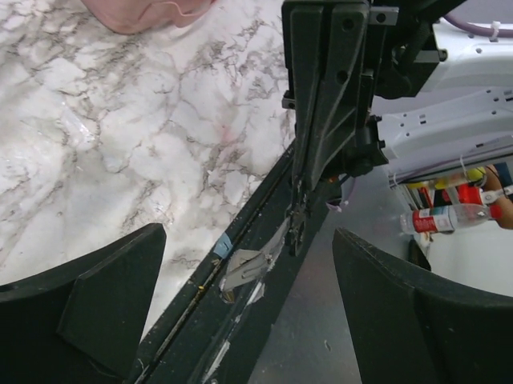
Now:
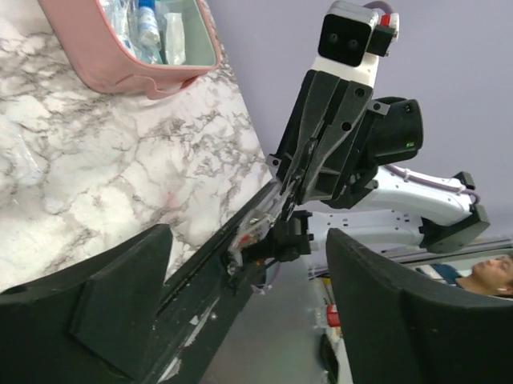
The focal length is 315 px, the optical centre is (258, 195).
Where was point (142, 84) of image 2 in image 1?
[165, 12]
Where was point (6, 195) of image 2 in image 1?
[69, 164]
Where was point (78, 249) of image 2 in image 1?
[147, 200]
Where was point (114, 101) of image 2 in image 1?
[144, 39]
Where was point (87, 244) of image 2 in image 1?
[154, 194]
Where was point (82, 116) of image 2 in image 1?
[117, 66]
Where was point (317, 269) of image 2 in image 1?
[399, 175]
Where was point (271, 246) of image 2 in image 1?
[341, 161]
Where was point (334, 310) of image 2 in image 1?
[421, 216]
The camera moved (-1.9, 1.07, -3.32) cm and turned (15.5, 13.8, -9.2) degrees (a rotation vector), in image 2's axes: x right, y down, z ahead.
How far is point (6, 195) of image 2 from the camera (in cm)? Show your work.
Same point in image 1: (69, 164)
Lens distortion: small
With the camera's turn undone = (69, 164) rotated by (-15.5, -13.8, 9.2) degrees = (-51, 209)
Parallax in x = -51 - 6 = -57 px
Pixels from centre = -51 - 258 = -309 px
Depth = (focal length * move right - pixels from centre * move ahead) / parallax = (315 * (-1.9) - (-309) * (-3.32)) / (-57) = (-598.5 - 1025.88) / (-57) = -1624.38 / (-57) = 28.5 cm
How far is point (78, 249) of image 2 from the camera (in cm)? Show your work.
Same point in image 1: (147, 200)
Lens distortion: small
With the camera's turn undone = (147, 200) rotated by (-15.5, -13.8, 9.2) degrees = (39, 266)
Parallax in x = 39 - 78 = -39 px
Pixels from centre = 39 - 258 = -219 px
Depth = (focal length * move right - pixels from centre * move ahead) / parallax = (315 * (-1.9) - (-219) * (-3.32)) / (-39) = (-598.5 - 727.08) / (-39) = -1325.58 / (-39) = 34.0 cm
